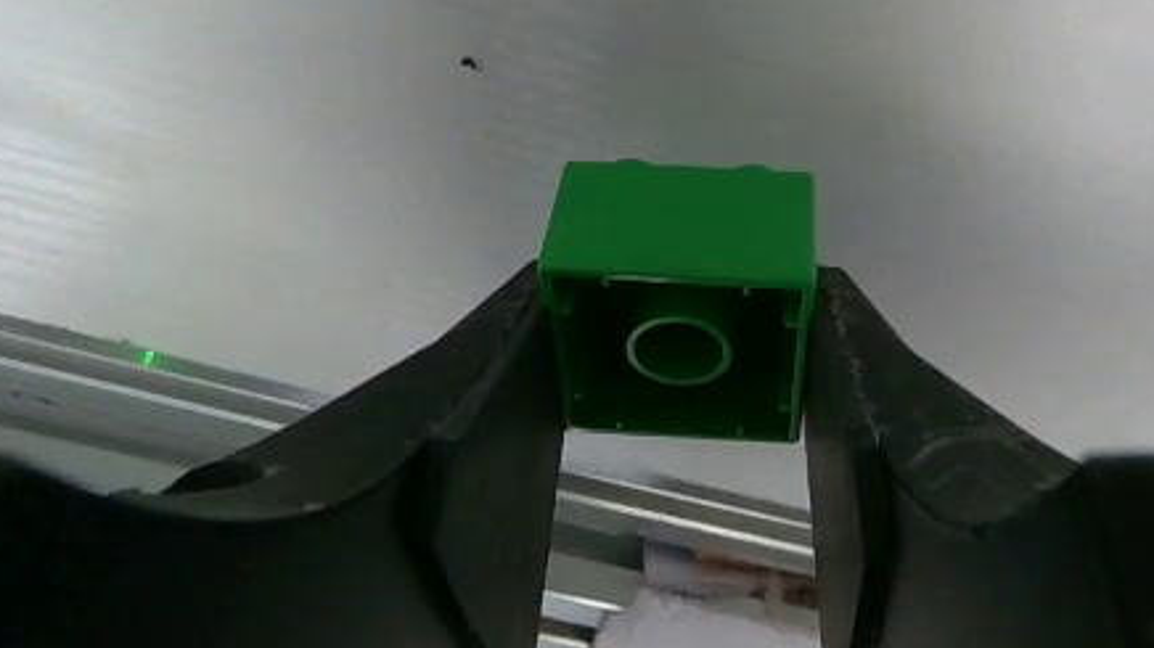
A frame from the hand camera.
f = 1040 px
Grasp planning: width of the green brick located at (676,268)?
1.3 inches
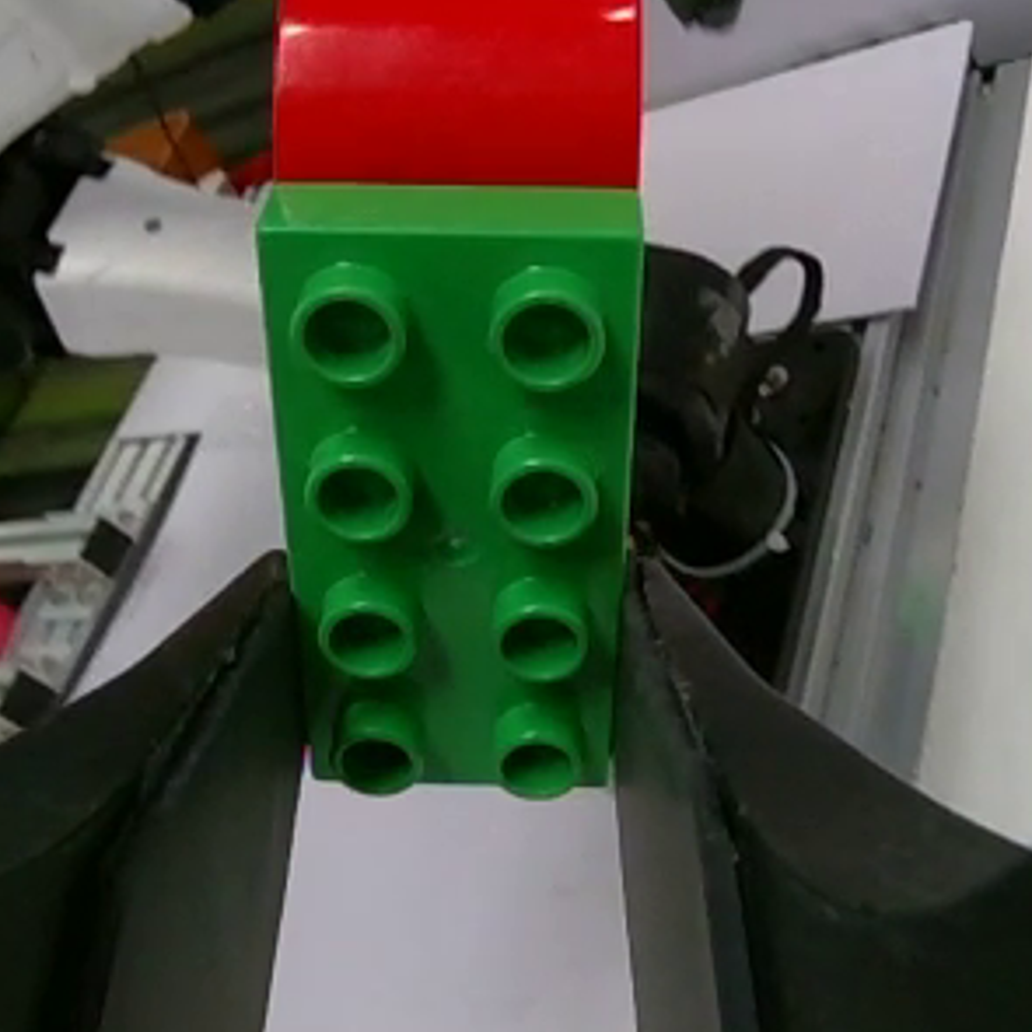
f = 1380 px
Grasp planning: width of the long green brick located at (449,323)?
1.2 inches
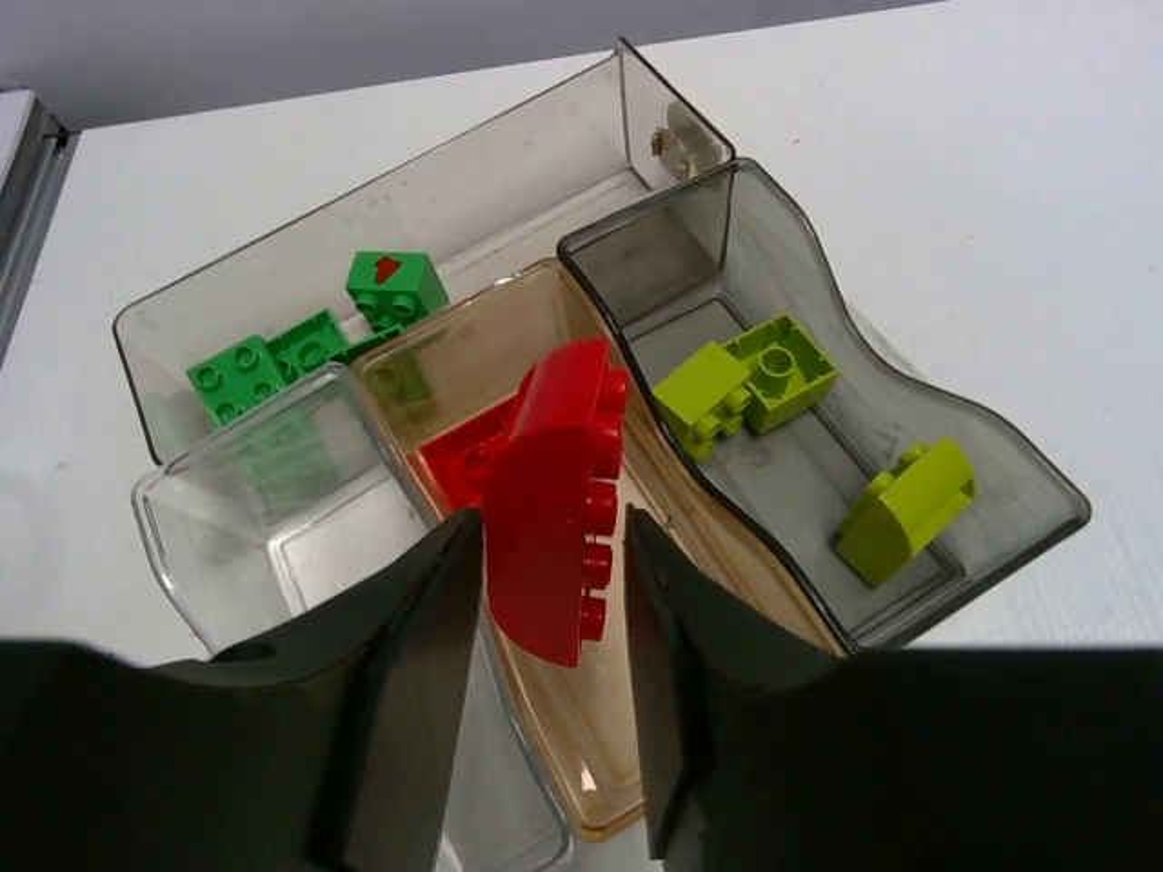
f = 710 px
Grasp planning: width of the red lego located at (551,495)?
1.0 inches
